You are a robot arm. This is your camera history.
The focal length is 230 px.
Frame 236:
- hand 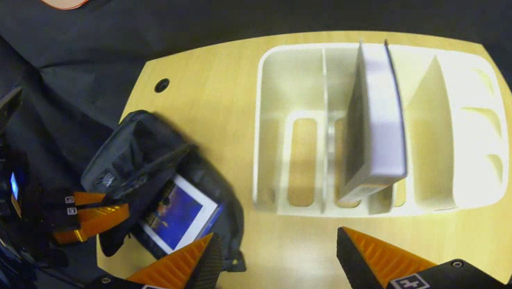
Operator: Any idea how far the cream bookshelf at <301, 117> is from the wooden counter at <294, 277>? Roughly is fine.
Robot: Roughly 34 centimetres in a straight line.
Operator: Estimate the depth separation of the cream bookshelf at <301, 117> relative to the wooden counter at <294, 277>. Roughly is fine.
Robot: My estimate is 10 centimetres.
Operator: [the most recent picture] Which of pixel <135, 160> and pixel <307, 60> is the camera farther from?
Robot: Probably pixel <135, 160>.
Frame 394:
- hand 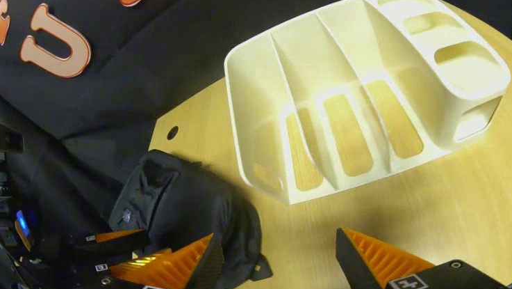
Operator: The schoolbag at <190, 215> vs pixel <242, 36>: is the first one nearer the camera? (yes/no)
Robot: yes
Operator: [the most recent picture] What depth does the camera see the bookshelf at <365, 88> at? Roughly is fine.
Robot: It's about 35 centimetres away.
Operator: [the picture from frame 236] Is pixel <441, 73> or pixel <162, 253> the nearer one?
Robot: Pixel <441, 73>, I think.
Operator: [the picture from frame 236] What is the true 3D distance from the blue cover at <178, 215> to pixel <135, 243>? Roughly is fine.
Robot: Somewhere around 21 centimetres.
